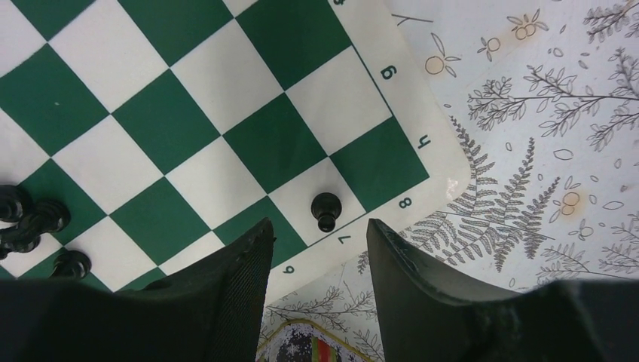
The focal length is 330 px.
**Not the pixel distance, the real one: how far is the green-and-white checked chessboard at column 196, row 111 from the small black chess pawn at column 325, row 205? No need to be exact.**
roughly 3 in

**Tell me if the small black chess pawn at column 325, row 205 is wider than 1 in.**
no

